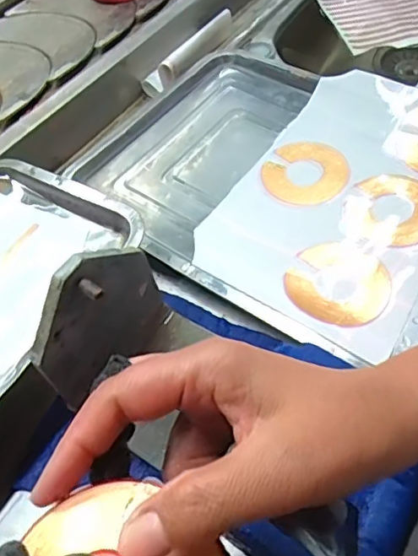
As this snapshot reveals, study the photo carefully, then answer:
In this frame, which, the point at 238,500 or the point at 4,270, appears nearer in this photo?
the point at 238,500

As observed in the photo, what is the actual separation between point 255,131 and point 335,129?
0.283 feet

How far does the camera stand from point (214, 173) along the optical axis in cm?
54.0

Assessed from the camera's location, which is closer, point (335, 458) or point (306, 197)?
point (335, 458)

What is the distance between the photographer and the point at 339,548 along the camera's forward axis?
8.07 inches

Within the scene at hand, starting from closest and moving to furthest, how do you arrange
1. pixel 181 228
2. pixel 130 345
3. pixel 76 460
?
pixel 76 460, pixel 130 345, pixel 181 228

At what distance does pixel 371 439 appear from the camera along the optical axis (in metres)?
0.207

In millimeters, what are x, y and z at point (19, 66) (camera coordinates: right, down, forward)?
(-229, -258, 652)

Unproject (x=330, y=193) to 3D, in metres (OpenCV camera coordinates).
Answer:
(0.115, -0.080, 0.502)

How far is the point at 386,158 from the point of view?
1.686ft

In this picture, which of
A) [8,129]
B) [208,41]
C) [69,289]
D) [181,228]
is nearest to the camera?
[69,289]

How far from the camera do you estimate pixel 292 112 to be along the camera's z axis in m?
0.569

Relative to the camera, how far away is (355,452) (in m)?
0.202

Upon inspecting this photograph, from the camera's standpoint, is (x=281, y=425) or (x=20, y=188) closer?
(x=281, y=425)

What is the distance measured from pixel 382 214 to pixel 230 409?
0.316 m

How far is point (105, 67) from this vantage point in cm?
61.3

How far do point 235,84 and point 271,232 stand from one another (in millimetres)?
228

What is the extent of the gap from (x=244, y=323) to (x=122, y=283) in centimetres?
11.1

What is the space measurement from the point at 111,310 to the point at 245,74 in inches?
14.51

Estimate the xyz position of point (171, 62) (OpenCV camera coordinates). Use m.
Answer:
(-0.043, -0.249, 0.608)

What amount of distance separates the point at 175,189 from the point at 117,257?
18.4 cm

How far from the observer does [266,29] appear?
67.1cm

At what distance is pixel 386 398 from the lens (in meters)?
0.222
